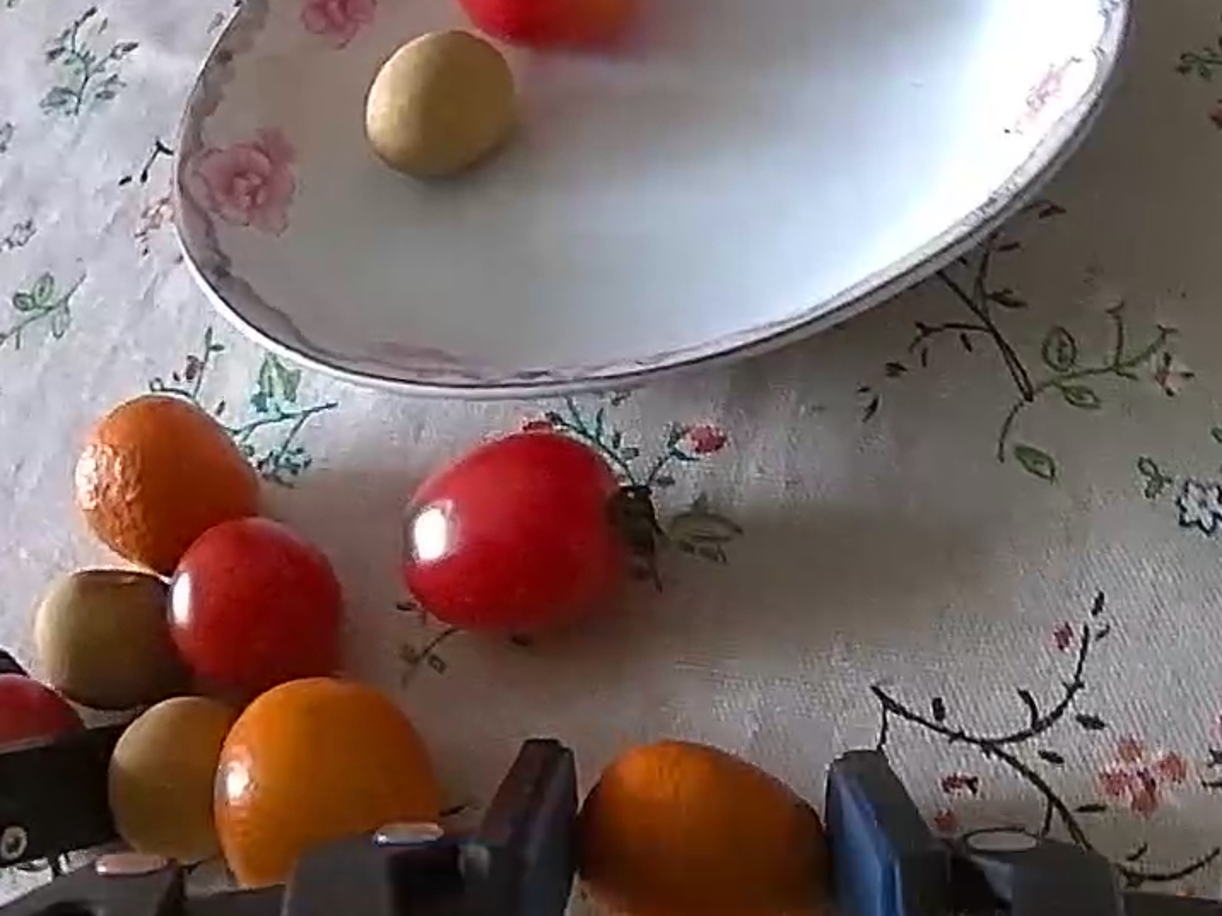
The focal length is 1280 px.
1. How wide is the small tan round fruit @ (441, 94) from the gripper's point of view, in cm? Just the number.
2.9
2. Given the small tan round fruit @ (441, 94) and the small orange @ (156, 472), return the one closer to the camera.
small orange
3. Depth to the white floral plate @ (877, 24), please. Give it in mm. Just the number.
243
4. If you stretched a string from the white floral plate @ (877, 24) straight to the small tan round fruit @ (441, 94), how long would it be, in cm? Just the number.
8.8
